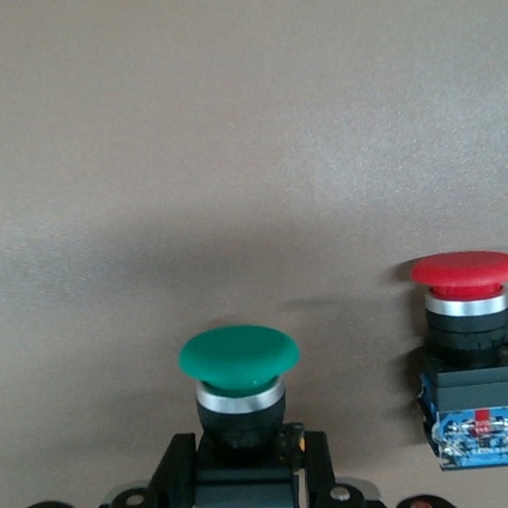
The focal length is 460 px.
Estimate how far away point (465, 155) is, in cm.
17.3
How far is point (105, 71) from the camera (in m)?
0.179
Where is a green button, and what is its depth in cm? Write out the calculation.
Location: (237, 359)
Edges: (179, 360), (297, 360)
Span in the image = 297 - 179 = 118 px
True span: about 3.5 cm
Distance = focal length * true span / span in the image = 460 * 3.5 / 118 = 13.6 cm
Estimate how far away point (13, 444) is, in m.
0.212
